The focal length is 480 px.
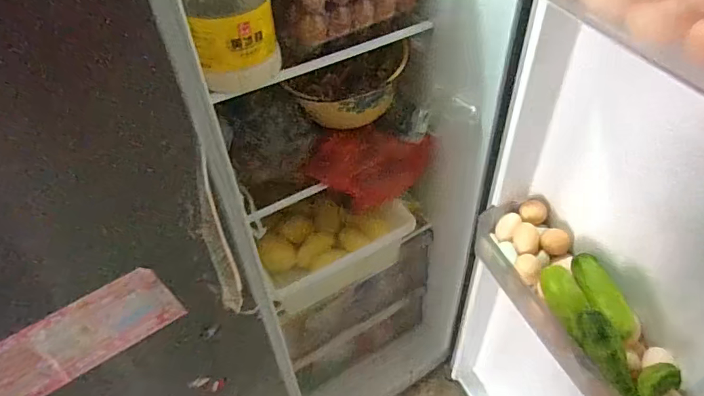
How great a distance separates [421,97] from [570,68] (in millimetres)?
302

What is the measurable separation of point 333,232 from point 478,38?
512 mm

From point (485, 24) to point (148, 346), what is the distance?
3.746ft

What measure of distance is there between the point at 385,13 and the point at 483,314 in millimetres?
808

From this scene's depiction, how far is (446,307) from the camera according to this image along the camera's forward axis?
1362 millimetres

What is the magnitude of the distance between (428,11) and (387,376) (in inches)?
38.81

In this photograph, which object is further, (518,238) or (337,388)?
(337,388)

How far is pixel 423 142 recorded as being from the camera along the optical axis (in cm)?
95.4

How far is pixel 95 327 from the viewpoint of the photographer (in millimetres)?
466

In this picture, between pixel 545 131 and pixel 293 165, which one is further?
pixel 293 165

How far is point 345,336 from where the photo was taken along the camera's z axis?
4.119 feet

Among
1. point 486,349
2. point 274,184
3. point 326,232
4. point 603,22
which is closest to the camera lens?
point 603,22

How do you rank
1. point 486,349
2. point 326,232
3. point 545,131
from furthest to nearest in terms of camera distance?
point 486,349
point 326,232
point 545,131

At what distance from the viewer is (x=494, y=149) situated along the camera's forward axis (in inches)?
31.48

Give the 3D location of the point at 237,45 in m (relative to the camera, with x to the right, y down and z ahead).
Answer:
(-0.148, -0.198, 0.617)

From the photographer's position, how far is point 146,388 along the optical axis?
1293 millimetres

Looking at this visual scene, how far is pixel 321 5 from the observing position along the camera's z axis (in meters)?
0.67

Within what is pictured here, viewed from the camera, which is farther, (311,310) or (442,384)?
(442,384)

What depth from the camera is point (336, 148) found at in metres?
0.91

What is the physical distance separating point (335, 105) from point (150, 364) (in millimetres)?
911

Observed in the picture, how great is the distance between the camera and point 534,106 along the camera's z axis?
0.69 metres

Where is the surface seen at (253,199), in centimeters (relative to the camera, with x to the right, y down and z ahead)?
(-17.2, 0.0, 85.3)

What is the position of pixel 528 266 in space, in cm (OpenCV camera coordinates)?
(26.5, 10.1, 71.3)
